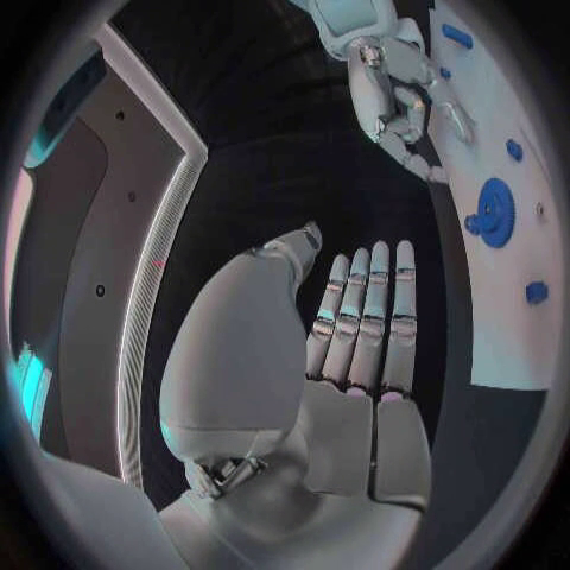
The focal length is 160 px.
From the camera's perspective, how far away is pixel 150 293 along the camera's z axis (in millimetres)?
1029

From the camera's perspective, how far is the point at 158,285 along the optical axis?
1.08 metres

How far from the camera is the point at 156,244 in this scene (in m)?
1.05

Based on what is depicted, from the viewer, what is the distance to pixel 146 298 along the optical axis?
1009mm

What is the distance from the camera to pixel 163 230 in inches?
42.94

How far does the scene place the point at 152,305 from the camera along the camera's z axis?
1043 mm

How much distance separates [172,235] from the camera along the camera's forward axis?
1.15 m

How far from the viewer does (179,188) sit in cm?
116.4

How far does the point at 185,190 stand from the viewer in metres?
1.20
